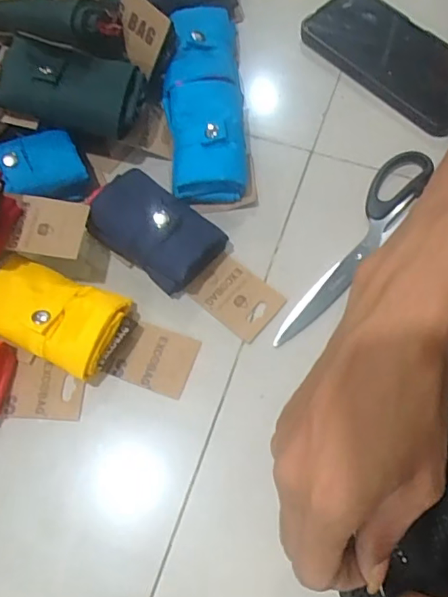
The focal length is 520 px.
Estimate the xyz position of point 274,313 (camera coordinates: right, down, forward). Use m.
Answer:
(0.037, 0.011, 0.377)

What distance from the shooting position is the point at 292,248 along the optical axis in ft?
1.310

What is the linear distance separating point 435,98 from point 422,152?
137 mm

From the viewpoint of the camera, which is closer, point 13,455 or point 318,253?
point 13,455

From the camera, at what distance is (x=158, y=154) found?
437mm

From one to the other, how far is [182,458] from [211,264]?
143 mm

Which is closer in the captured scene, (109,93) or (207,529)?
(207,529)

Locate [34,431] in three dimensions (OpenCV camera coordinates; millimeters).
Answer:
(-130, 91, 357)

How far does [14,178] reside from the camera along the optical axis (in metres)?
0.396

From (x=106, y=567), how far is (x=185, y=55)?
0.393 meters

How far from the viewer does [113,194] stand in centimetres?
38.0

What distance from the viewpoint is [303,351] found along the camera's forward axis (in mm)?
365

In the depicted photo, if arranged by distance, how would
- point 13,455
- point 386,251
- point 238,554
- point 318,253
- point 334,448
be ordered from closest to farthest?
point 334,448 < point 386,251 < point 238,554 < point 13,455 < point 318,253

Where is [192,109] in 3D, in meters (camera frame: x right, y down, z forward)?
(-0.025, -0.150, 0.414)

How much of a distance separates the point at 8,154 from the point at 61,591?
0.304m

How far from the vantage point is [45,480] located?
0.346 meters

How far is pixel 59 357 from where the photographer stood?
35.2 cm

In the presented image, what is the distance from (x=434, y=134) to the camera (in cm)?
43.1

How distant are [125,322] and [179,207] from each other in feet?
0.310

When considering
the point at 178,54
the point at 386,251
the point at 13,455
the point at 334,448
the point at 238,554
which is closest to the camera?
the point at 334,448

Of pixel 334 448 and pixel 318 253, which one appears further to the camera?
pixel 318 253

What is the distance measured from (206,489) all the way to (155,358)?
0.097m

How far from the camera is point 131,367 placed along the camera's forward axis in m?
0.370
